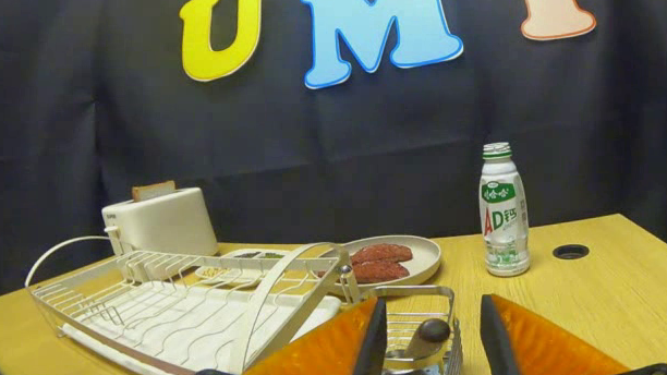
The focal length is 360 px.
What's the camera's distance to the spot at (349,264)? About 41.4 centimeters.
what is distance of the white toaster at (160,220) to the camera 61.3 centimeters or so.
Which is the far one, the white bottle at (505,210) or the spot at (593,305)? The white bottle at (505,210), by depth.
